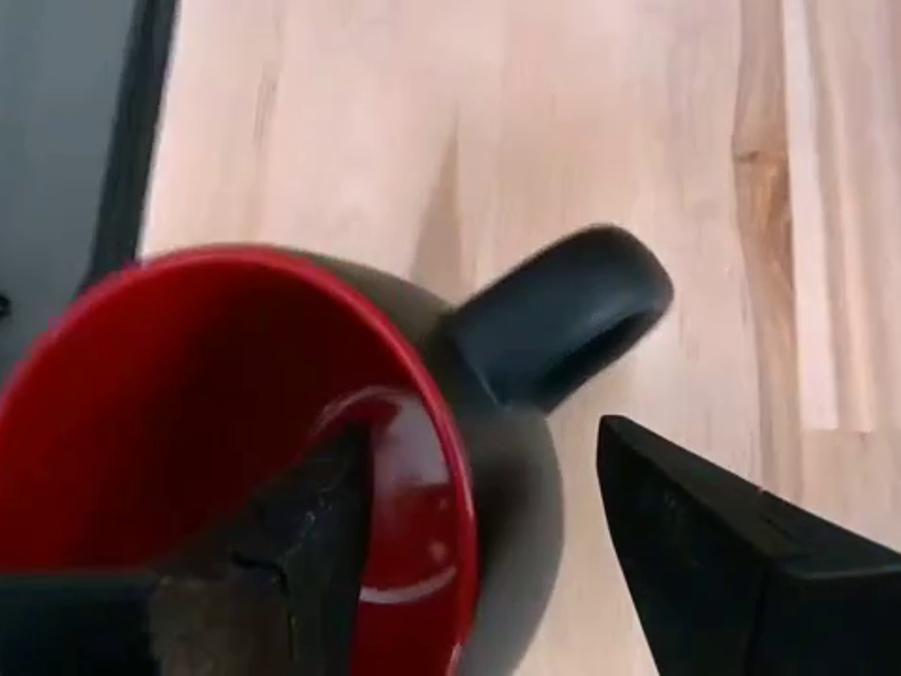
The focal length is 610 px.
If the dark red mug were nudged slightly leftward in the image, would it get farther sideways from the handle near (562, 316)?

Yes

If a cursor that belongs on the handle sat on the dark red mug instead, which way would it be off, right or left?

Left

